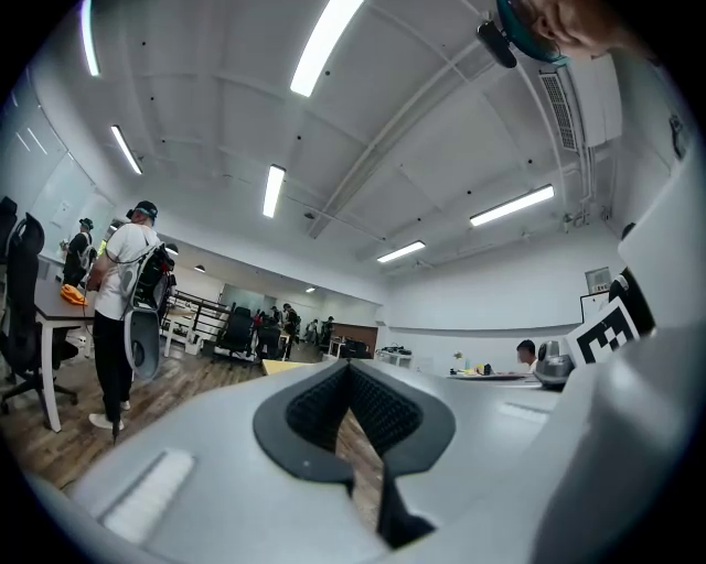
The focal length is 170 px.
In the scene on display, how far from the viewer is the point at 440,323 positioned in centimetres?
377.5

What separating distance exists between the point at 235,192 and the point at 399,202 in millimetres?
3830

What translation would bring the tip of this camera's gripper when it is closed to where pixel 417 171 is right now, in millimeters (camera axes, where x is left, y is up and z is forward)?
(-1096, 1786, 2149)

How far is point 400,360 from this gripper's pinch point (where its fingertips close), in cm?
500.0

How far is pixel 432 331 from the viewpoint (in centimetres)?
393.4

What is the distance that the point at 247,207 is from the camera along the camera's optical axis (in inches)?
144.01

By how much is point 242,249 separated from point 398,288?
15.166ft

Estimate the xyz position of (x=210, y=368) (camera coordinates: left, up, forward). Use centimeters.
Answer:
(233.5, -150.9, 213.6)

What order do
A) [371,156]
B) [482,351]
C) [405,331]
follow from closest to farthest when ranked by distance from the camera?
[371,156] → [482,351] → [405,331]

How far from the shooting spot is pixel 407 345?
441.9cm

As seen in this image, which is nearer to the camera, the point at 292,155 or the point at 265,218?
the point at 292,155

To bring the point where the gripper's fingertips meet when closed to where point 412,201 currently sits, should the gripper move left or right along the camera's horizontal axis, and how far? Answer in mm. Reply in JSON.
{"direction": "right", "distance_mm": 1200}

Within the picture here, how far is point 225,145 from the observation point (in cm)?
219.7

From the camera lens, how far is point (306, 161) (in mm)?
2524

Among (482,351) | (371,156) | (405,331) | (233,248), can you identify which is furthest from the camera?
(405,331)

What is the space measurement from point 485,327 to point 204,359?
5637mm

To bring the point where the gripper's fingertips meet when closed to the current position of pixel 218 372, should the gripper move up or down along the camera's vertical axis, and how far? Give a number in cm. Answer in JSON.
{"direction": "down", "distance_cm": 149.0}

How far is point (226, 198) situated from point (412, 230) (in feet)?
14.98

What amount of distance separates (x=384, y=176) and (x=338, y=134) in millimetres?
974

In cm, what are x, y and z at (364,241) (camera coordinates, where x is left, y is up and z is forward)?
(-45.0, 104.7, 447.7)

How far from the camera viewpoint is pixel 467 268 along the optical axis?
11.716ft

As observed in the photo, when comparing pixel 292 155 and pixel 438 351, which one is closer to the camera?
pixel 292 155

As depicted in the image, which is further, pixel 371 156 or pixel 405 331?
pixel 405 331

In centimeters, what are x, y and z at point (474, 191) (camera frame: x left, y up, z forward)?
(-215.1, 151.1, 222.2)

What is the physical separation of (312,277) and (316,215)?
158.5cm

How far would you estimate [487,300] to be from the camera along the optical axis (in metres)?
3.00

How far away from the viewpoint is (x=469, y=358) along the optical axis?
2953 mm
